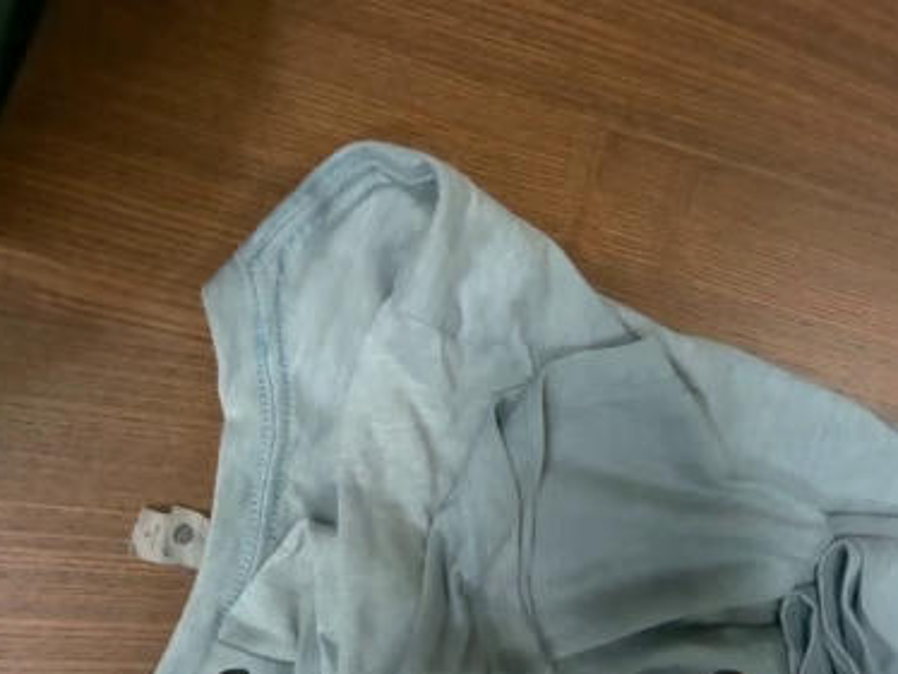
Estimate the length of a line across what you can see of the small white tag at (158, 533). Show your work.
Real size ≈ 2.0 cm
Endpoints: (133, 530), (202, 539)
Size in the image = sqrt((202 - 133)^2 + (539 - 530)^2) = 70 px
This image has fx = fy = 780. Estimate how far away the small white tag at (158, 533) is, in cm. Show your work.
Depth = focal length * real size / size in the image = 780 * 2.0 / 70 = 22.3 cm
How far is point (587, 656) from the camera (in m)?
0.279
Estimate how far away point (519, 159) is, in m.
0.255
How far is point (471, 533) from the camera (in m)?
0.271
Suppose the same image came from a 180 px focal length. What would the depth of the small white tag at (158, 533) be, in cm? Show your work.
Depth = focal length * real size / size in the image = 180 * 2.0 / 70 = 5.1 cm
